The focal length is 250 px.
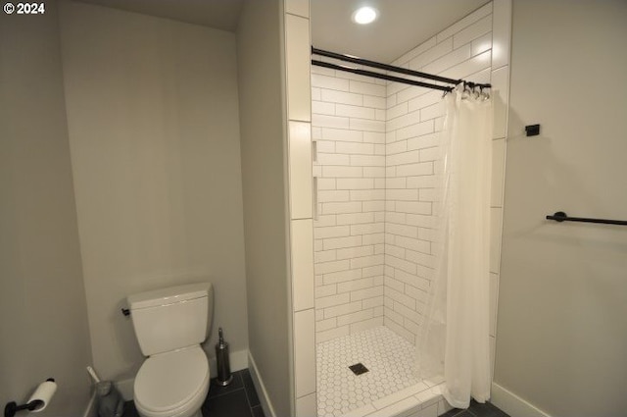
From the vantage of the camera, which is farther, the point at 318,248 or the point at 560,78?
the point at 318,248

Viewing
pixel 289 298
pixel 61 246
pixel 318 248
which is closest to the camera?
pixel 289 298

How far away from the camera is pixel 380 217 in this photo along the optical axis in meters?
2.40

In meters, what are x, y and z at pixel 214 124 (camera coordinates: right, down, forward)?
(-0.71, -0.61, 1.81)

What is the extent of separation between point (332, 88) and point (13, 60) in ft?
5.93

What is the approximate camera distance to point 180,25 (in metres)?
1.71

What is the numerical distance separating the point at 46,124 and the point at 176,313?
124 cm

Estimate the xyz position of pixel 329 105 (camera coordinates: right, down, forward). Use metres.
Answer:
(0.14, -0.86, 2.11)

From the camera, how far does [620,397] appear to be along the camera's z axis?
112 centimetres

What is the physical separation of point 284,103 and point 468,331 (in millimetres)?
1619

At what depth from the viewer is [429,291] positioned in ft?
5.30

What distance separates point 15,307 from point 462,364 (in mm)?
2153

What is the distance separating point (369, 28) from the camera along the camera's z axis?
1.77 meters

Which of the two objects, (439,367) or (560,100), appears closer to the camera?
(560,100)

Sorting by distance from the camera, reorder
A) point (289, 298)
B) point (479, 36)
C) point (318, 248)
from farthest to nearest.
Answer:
point (318, 248), point (479, 36), point (289, 298)

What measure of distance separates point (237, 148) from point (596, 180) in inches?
79.4

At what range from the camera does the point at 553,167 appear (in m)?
1.28

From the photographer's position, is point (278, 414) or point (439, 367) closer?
point (278, 414)

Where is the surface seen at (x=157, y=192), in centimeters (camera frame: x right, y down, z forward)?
(-106, -11, 170)

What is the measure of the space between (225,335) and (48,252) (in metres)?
1.22

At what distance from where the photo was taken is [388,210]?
2.37m

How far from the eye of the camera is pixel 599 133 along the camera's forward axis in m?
1.13

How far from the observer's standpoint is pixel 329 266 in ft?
7.23
